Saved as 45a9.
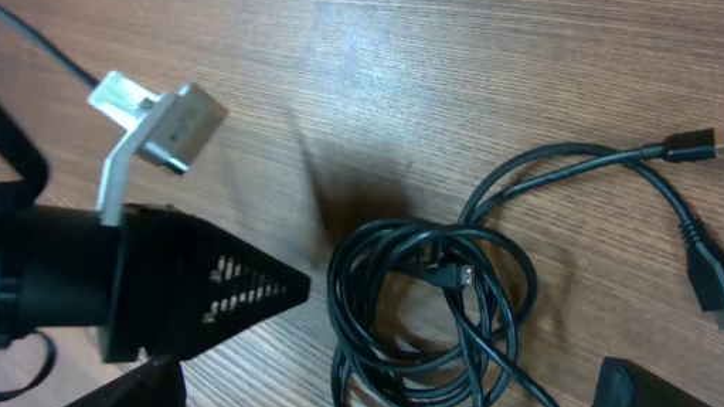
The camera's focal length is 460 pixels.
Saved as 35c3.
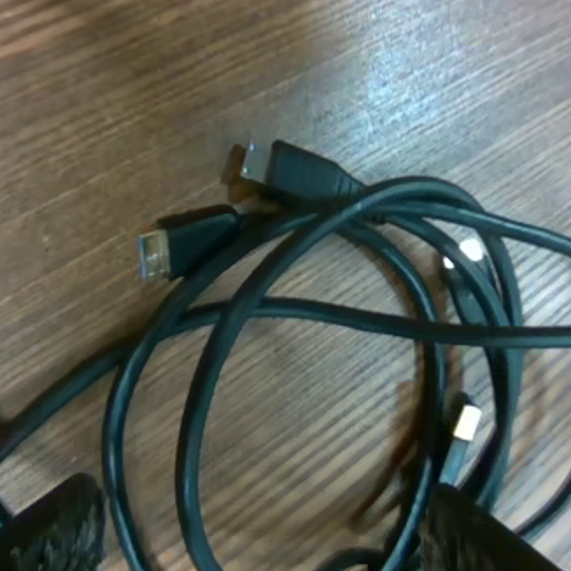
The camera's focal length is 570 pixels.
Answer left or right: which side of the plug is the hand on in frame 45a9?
Left

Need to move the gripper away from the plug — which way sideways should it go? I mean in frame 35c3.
Right

